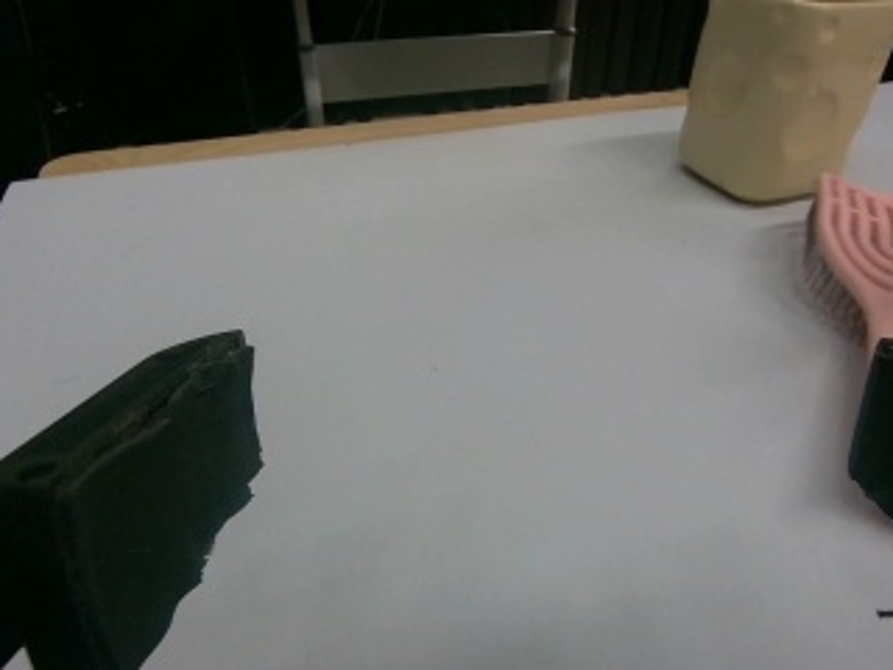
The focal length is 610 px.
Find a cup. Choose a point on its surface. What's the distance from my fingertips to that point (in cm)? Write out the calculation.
Where the fingertips would meet: pixel (548, 375), depth ≈ 11.4 cm
Cup: pixel (785, 90), depth ≈ 32.2 cm
Ahead = object depth - fingertip depth = 32.2 - 11.4 = 20.8 cm
Right of the fingertips ≈ 14.5 cm
Down from the fingertips ≈ -13.9 cm
Distance = √(ahead² + right² + down²) = √(20.8² + 14.5² + (-13.9)²) = 28.9 cm
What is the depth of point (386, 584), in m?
0.168
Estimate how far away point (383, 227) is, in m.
0.328
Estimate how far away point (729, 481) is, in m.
0.201
